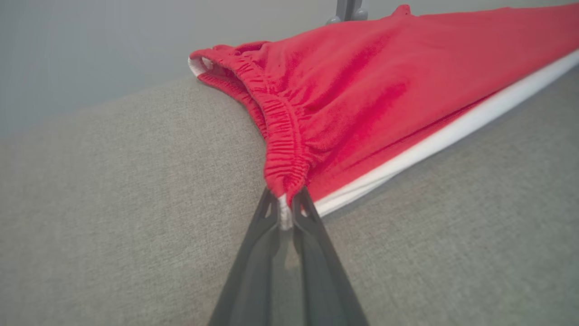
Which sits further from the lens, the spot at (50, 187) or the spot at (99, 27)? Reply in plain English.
The spot at (99, 27) is further away.
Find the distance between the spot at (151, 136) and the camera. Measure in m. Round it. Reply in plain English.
Roughly 0.16m.
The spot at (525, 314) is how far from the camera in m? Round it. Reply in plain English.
0.09m.
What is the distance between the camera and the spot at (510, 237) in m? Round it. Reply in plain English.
It's about 0.11m away.
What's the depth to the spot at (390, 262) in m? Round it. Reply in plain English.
Somewhere near 0.11m.
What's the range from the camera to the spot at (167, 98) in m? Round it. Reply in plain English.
0.19m.
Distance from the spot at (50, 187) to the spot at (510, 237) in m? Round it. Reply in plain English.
Close to 0.28m.
